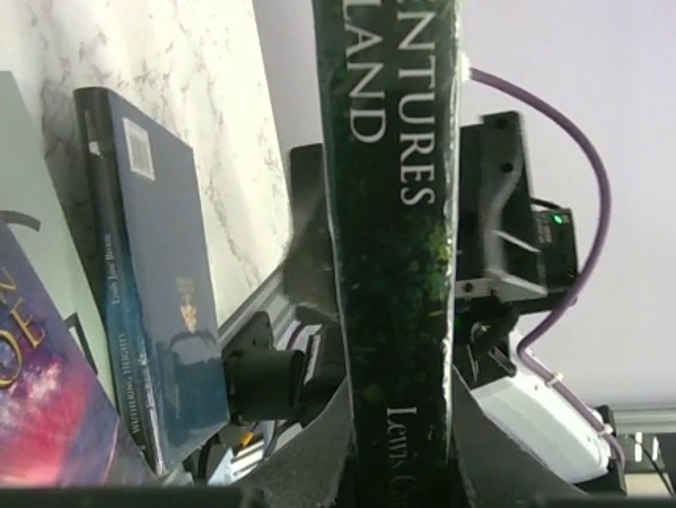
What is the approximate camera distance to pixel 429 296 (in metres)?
0.067

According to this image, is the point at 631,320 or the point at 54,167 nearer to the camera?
the point at 54,167

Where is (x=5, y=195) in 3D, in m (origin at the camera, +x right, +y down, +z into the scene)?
(-0.146, -0.025, 0.291)

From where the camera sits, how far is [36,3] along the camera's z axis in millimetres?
382

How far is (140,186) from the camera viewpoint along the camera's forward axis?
383 mm

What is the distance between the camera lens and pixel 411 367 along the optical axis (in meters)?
0.072

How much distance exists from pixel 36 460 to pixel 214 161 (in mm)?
373

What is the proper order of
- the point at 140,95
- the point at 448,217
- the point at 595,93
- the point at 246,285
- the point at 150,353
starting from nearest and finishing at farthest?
the point at 448,217 → the point at 150,353 → the point at 140,95 → the point at 246,285 → the point at 595,93

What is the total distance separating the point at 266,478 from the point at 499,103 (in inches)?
27.52

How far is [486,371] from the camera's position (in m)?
0.442

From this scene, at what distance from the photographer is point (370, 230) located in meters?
0.064

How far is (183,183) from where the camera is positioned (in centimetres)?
46.3

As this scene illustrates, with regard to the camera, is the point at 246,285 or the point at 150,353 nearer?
the point at 150,353

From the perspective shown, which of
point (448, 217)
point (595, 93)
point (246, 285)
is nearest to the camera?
point (448, 217)

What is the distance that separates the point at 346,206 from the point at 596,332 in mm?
813

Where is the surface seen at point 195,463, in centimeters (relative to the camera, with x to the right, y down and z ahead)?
(-10.9, 16.2, 48.0)

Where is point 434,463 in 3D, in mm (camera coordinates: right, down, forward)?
(13, 28, 79)

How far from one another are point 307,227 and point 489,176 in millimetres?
96

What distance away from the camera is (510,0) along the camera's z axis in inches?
26.82

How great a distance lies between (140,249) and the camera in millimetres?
369

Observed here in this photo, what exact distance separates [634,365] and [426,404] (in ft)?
2.723

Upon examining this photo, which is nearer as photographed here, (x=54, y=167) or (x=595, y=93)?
(x=54, y=167)

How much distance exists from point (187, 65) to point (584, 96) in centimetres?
43.5
